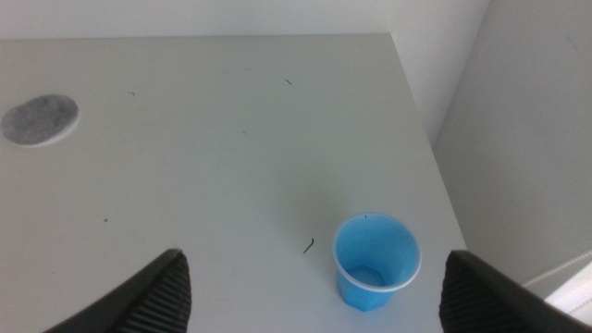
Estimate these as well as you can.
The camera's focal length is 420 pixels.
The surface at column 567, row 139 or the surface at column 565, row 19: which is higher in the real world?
surface at column 565, row 19

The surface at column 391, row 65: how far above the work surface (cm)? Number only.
0.0

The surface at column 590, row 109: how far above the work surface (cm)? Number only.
7.5

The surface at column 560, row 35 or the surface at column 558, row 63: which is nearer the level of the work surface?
surface at column 558, row 63

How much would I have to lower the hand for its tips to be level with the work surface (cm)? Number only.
26.2

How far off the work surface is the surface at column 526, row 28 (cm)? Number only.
6.3

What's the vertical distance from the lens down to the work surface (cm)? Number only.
37.4

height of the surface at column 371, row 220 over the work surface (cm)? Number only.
7.2

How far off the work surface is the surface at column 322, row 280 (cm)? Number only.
0.0

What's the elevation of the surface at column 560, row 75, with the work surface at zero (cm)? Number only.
6.8

